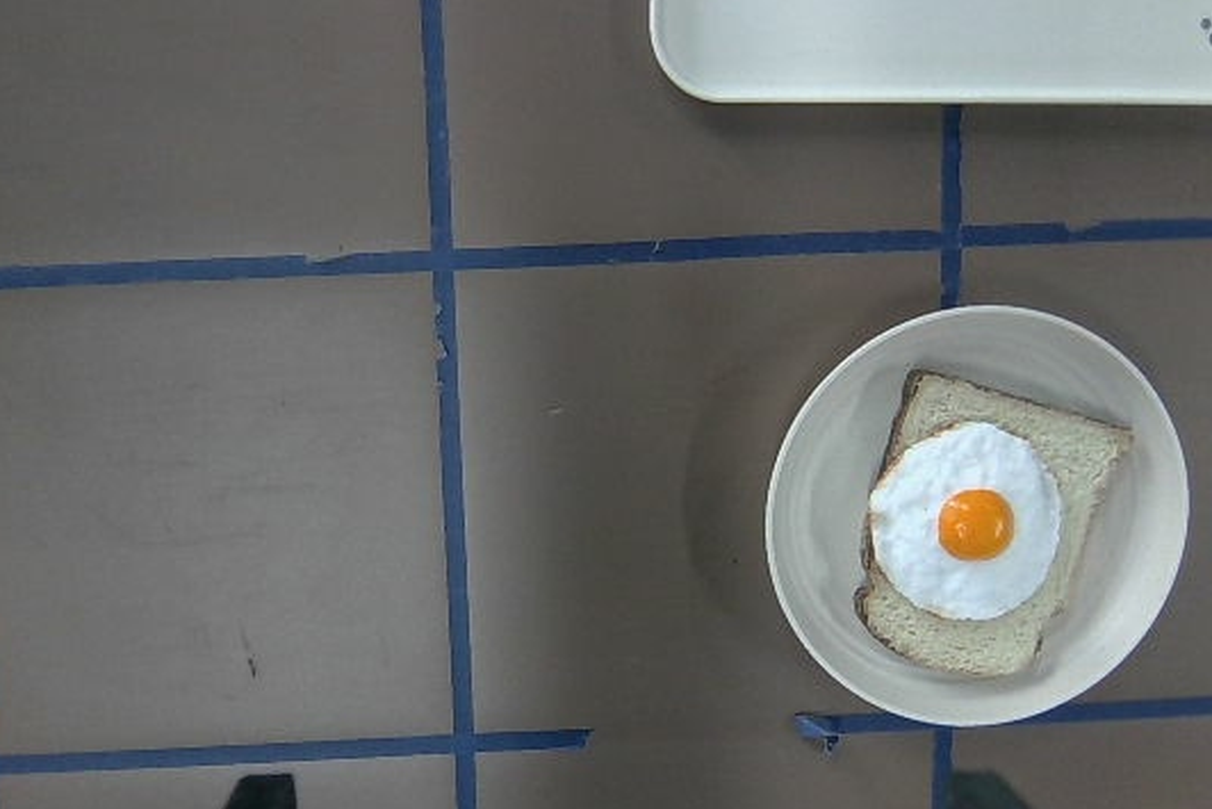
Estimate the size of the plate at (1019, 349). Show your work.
True span ~ 19.8 cm
Edges: (825, 668), (1129, 363)
Span in pixels = sqrt((1129 - 825)**2 + (668 - 363)**2) = 431 px
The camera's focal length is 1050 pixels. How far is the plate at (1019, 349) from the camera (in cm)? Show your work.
Distance = focal length * true span / span in pixels = 1050 * 19.8 / 431 = 48.2 cm
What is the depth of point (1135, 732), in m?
0.533
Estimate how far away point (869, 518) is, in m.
0.494
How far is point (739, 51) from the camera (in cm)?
48.6
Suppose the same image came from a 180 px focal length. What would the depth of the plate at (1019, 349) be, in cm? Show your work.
Distance = focal length * true span / span in pixels = 180 * 19.8 / 431 = 8.3 cm
